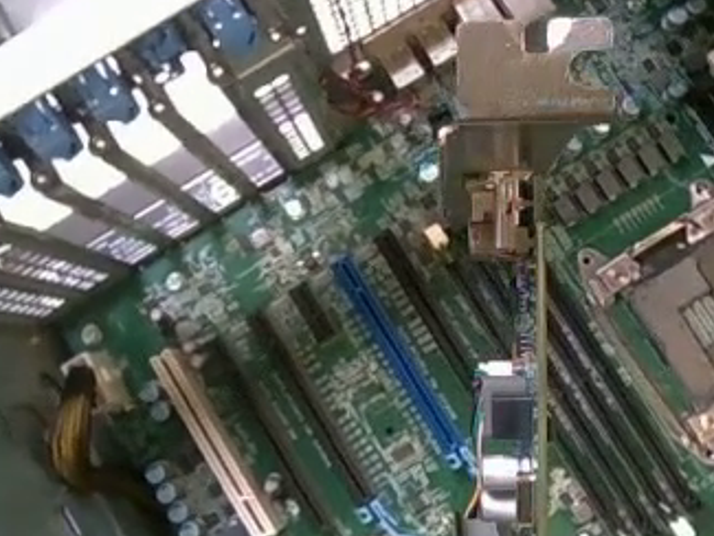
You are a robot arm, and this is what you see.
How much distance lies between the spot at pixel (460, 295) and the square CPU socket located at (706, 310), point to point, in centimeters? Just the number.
10.1

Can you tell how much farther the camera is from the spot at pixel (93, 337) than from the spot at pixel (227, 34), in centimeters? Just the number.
11.8

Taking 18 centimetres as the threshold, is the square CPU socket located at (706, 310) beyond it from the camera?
Yep.

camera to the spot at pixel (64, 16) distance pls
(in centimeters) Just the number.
22.5

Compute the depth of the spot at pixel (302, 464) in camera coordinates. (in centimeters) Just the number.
35.3

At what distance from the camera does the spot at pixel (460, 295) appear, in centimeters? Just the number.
35.7

